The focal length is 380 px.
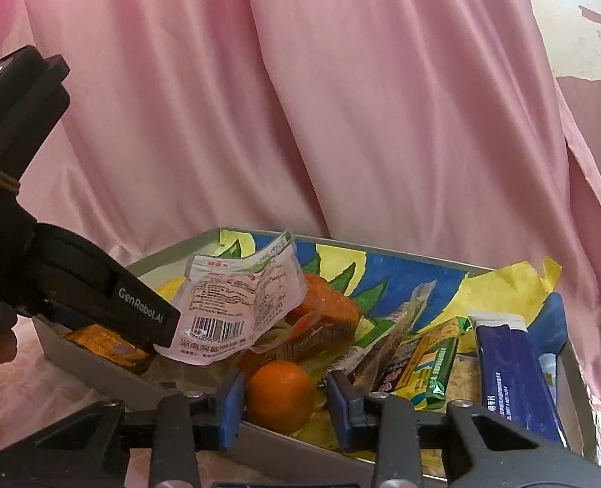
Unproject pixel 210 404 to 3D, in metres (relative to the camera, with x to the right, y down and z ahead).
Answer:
(-0.025, 0.043, 0.095)

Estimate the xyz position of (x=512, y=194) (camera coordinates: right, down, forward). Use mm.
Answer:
(198, -51, 318)

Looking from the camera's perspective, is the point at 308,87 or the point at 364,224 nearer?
the point at 308,87

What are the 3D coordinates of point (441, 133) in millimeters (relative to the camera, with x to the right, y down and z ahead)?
(137, -111, 347)

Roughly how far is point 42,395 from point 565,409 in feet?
1.047

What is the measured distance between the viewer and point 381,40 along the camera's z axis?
0.334 m

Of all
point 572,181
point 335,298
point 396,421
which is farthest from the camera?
point 572,181

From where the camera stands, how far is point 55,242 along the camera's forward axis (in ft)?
0.389

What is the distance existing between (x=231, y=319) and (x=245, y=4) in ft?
1.219

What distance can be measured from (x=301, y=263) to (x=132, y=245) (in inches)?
8.17

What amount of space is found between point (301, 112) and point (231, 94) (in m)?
0.104

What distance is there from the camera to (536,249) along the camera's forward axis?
0.308 metres

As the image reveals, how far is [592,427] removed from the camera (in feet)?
0.403

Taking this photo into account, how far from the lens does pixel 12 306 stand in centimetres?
12.2

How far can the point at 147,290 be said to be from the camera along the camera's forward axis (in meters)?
0.150

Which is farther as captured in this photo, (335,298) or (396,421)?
(335,298)

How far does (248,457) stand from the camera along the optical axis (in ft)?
0.499

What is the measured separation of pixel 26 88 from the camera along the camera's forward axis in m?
0.100

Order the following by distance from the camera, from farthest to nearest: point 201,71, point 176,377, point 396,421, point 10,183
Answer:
point 201,71 > point 176,377 > point 10,183 > point 396,421

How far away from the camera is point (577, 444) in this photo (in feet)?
0.409

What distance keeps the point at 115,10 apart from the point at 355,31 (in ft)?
0.893

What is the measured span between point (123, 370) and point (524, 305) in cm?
30.0
